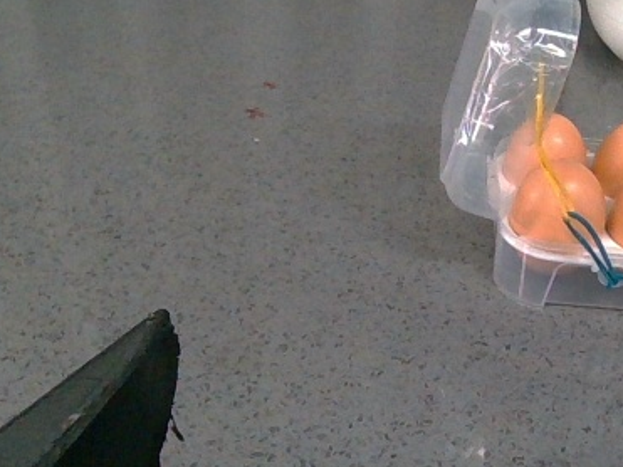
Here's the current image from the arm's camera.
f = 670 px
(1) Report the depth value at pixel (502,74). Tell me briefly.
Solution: In this image, the depth of pixel (502,74) is roughly 253 mm.
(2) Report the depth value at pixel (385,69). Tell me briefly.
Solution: In this image, the depth of pixel (385,69) is roughly 529 mm.
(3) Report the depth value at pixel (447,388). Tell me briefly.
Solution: In this image, the depth of pixel (447,388) is roughly 261 mm.
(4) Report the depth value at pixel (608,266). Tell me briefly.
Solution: In this image, the depth of pixel (608,266) is roughly 268 mm.
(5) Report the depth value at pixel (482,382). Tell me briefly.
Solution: In this image, the depth of pixel (482,382) is roughly 263 mm.
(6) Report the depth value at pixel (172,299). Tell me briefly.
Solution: In this image, the depth of pixel (172,299) is roughly 308 mm.
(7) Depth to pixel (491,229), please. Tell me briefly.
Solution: From the viewpoint of this photo, pixel (491,229) is 348 mm away.
